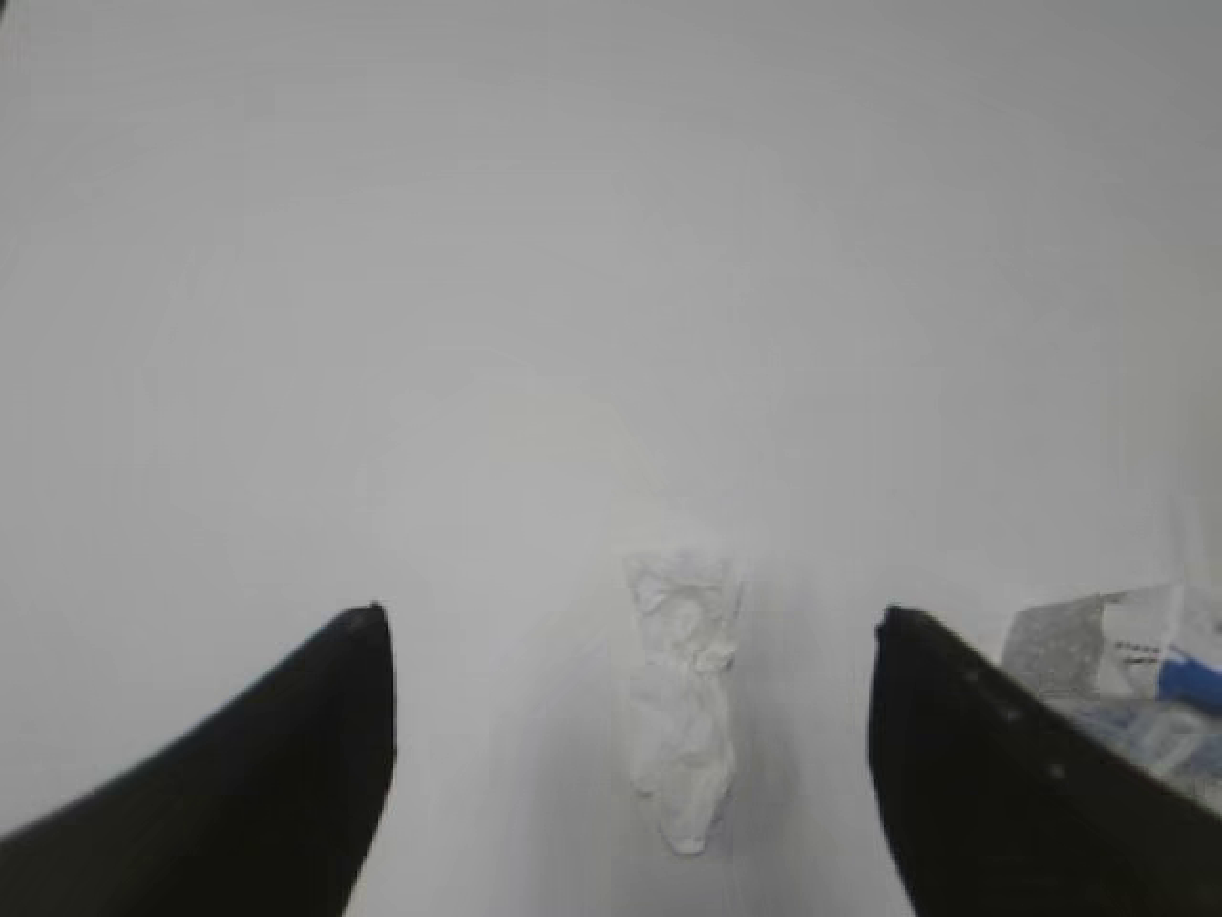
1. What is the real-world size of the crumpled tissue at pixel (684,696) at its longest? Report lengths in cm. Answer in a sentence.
In real life, the crumpled tissue at pixel (684,696) is about 10.5 centimeters long.
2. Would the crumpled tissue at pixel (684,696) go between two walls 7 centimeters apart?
yes
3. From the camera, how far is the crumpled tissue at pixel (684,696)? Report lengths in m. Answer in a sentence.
The distance from the camera to the crumpled tissue at pixel (684,696) is 0.337 meters.
